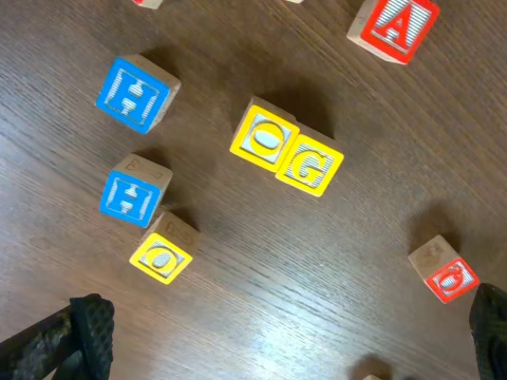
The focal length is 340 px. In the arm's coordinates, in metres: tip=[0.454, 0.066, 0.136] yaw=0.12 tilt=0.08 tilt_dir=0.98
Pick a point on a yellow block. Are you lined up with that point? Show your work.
Yellow block: at (313, 162)
Going straight down, the gripper lands at: (269, 172)
Error right in the picture ≈ 0.026 m
Error up in the picture ≈ 0.006 m
Picture right, in the arm's axes = (cos(yaw), sin(yaw)) = (cos(0.12), sin(0.12)) = (0.993, 0.120)
Picture up, in the arm's axes = (-sin(yaw), cos(yaw)) = (-0.120, 0.993)
Move = error right × picture right + error up × picture up = 0.026 × (0.993, 0.120) + 0.006 × (-0.120, 0.993) = (0.025, 0.009) m
Goal = tip + move = (0.454, 0.066) + (0.025, 0.009) = (0.479, 0.075) m
Length of the move = √(0.025² + 0.009²) = 0.027 m
Lined up (within 0.02 m)? 0.027 ≥ 0.02, so no
